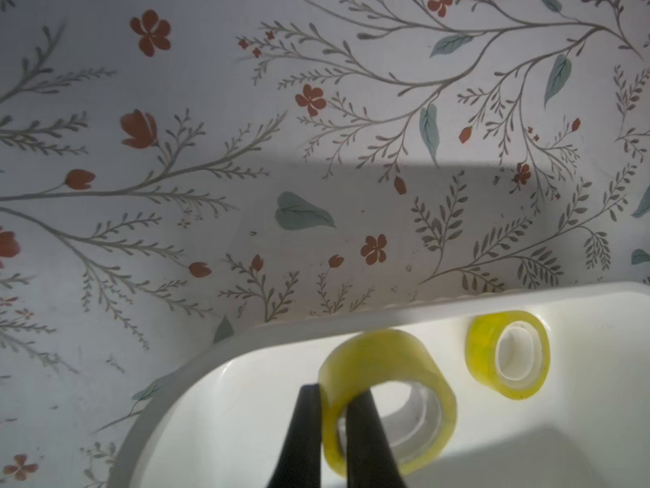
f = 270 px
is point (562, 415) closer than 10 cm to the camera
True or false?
false
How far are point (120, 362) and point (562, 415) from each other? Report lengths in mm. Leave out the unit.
269
